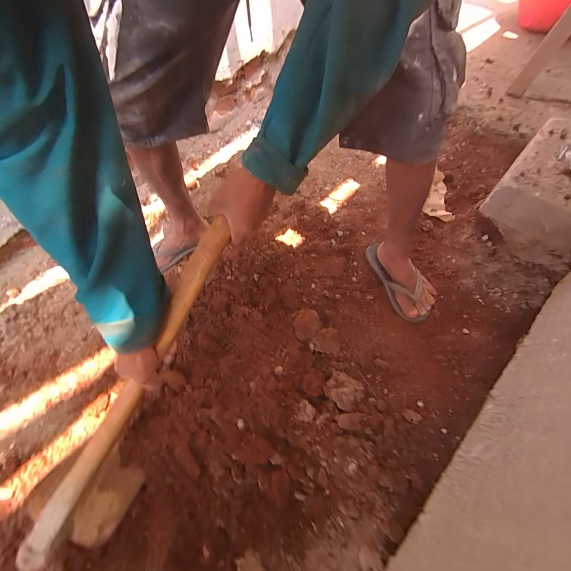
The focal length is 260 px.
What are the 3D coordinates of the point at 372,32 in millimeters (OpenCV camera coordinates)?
(74, -214, 224)

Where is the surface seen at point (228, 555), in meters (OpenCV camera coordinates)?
(-0.114, 0.539, 0.528)

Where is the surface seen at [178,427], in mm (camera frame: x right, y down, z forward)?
(-246, 325, 607)

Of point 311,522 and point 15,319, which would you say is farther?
point 15,319

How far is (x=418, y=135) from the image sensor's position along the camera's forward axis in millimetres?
410

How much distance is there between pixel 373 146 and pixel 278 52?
961 mm

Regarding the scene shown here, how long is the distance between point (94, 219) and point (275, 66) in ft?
4.088

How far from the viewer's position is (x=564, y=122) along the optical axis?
0.647 metres

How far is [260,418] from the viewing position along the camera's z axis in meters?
0.573

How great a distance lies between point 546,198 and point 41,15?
0.798 meters

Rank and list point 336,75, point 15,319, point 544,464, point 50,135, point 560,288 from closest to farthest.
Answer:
point 50,135 < point 336,75 < point 544,464 < point 560,288 < point 15,319

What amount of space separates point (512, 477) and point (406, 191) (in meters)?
0.478

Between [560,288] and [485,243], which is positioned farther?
[485,243]

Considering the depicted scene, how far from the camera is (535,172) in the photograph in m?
0.577

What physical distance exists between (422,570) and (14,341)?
102.5 centimetres

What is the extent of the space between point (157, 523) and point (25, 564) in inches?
7.87

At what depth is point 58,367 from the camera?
66.6cm

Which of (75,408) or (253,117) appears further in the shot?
(253,117)

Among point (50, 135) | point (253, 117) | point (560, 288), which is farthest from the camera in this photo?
point (253, 117)

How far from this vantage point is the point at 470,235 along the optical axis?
0.769 metres

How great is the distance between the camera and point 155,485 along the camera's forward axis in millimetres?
574

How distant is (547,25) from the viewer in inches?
52.38

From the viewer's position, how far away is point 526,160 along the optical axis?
1.967 feet
